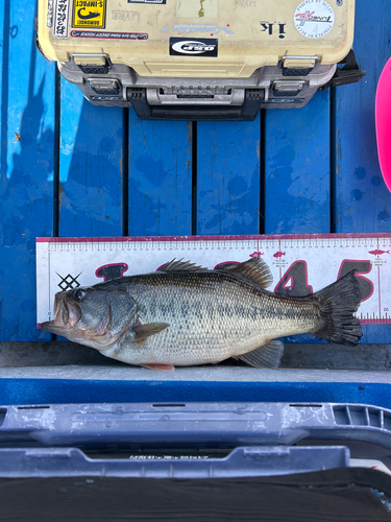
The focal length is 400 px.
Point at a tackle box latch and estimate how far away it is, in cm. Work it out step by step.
Location: (297, 65)
Edge pixels: (279, 67), (317, 61)
Size in pixels = √((317 − 279)² + (67 − 61)²) = 38 px
Physical size ≈ 5.1 cm
Distance from the camera = focal length × physical size / size in pixels = 400 × 5.1 / 38 = 53.7 cm
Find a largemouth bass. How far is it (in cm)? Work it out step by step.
Location: (201, 314)
Edge pixels: (42, 324), (355, 311)
Size in pixels = √((355 − 42)² + (324 − 311)²) = 313 px
Physical size ≈ 47.1 cm
Distance from the camera = focal length × physical size / size in pixels = 400 × 47.1 / 313 = 60.2 cm
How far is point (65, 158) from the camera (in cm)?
69.5
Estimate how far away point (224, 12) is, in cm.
50.8
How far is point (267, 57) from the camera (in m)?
0.520
